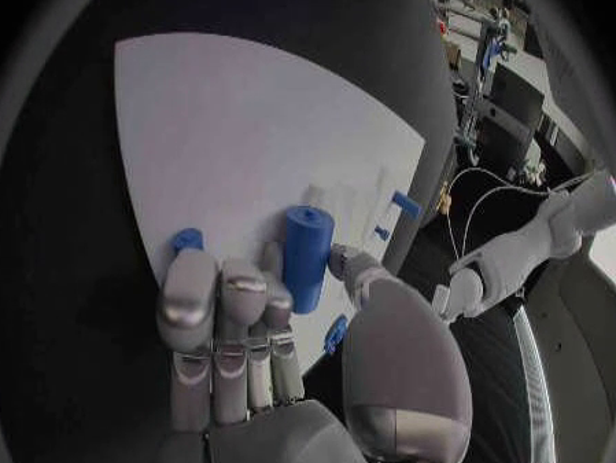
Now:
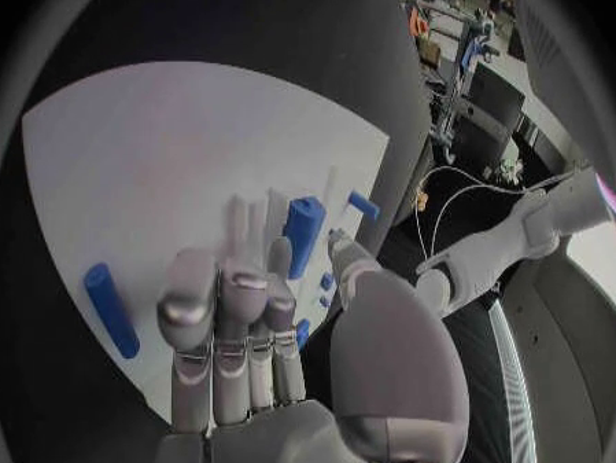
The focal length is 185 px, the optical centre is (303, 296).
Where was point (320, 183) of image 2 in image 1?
[370, 180]
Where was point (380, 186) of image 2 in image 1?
[417, 186]
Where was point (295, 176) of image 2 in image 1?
[355, 171]
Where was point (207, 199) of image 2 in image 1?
[288, 182]
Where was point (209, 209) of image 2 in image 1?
[288, 191]
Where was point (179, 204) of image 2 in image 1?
[264, 181]
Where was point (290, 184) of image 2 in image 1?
[350, 178]
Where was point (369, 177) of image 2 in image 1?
[409, 177]
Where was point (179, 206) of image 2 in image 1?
[264, 184]
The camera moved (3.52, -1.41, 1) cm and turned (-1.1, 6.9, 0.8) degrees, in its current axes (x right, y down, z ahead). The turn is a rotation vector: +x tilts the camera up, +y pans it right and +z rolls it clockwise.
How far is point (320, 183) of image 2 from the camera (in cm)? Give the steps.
Same point in image 1: (370, 180)
Lens distortion: too large to triangulate
Estimated depth ≈ 17.5 cm
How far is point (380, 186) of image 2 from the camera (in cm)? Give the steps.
Same point in image 1: (417, 186)
Lens distortion: too large to triangulate
Estimated depth ≈ 33.3 cm
